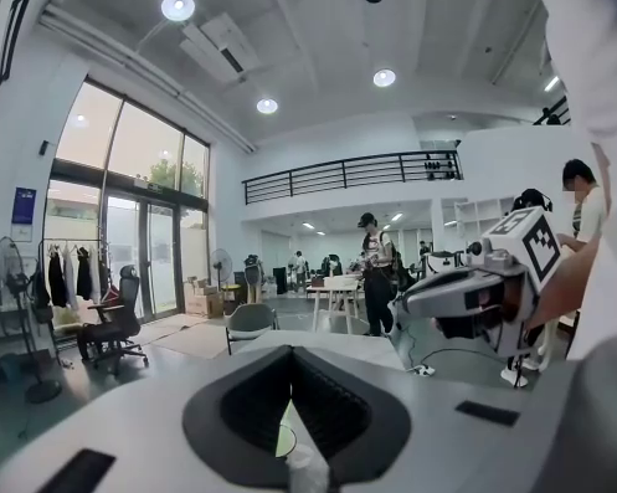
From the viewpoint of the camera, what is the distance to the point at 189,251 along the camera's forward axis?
3760 millimetres

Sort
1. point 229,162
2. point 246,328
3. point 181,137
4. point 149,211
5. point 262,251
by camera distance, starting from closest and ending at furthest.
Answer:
1. point 246,328
2. point 149,211
3. point 181,137
4. point 229,162
5. point 262,251

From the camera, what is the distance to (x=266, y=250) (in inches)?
239.21

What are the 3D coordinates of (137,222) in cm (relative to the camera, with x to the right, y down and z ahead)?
(-309.2, -47.8, 262.1)

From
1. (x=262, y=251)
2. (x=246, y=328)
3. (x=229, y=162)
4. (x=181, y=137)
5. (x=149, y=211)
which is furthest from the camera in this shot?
(x=262, y=251)

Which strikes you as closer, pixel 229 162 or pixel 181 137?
pixel 181 137

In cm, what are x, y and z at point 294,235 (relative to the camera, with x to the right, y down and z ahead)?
(-49.9, -41.8, 692.4)

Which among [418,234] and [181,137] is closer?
[181,137]

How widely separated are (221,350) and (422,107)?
7.196 m

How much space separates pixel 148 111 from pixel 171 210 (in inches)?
90.33

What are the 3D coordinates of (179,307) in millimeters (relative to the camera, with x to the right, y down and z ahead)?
(-2724, 1283, 3318)

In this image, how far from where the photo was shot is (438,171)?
4.393 meters

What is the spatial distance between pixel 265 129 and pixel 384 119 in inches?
138.03

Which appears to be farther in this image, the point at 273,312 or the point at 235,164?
the point at 235,164

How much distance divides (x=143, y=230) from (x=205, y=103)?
3289mm

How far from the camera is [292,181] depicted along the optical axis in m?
5.227

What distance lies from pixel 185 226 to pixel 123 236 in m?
1.462

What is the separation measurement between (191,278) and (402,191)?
17.809 ft

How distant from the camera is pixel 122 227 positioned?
2330mm

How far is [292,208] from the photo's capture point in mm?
5149

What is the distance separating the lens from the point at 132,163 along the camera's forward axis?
8.092 ft

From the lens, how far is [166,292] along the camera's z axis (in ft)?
10.250

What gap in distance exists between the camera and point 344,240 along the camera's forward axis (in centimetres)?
681.9
